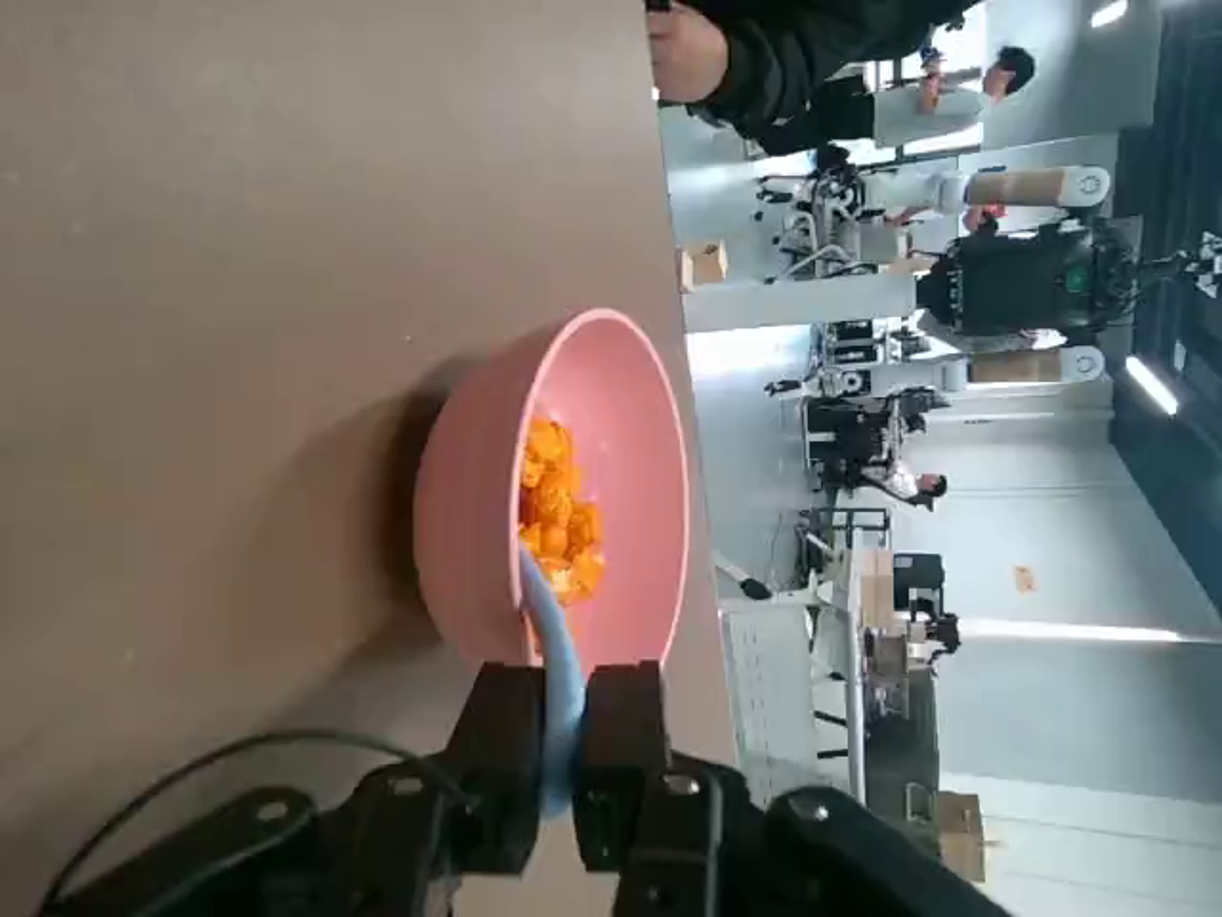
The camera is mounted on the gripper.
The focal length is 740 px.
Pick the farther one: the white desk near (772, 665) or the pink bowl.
the white desk

